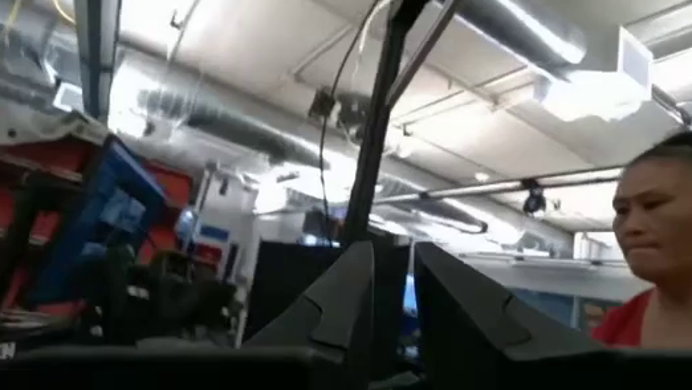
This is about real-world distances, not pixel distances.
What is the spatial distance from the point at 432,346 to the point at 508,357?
2.9 cm

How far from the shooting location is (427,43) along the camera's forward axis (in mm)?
760

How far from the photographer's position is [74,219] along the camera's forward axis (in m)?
1.026

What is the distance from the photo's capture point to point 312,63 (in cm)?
375.8

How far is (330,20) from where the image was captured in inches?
125.55

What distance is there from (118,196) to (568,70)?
253.4cm

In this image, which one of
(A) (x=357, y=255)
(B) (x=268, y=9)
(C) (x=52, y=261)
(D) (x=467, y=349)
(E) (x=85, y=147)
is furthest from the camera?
(B) (x=268, y=9)

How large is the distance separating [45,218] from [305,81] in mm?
3124

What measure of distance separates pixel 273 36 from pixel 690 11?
9.188 ft

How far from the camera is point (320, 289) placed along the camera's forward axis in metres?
0.077

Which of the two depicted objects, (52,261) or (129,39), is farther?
(129,39)

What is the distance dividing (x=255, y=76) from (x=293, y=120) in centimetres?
76.0

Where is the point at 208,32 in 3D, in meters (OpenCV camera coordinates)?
(-1.143, -1.355, 3.563)

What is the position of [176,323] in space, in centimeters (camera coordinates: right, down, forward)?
(-21.4, 16.2, 54.8)

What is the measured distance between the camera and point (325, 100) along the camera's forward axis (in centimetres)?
428.5

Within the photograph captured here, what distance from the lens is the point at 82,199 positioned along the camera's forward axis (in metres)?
1.027

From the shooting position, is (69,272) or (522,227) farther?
(522,227)

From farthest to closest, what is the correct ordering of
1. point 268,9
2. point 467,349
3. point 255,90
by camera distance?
1. point 255,90
2. point 268,9
3. point 467,349

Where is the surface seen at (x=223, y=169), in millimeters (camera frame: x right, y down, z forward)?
(-1498, -317, 5269)

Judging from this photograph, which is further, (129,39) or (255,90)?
(255,90)

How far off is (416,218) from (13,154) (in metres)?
4.243

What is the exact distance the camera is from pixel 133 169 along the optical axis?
49.14 inches

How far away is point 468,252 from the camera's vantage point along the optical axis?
5350 millimetres
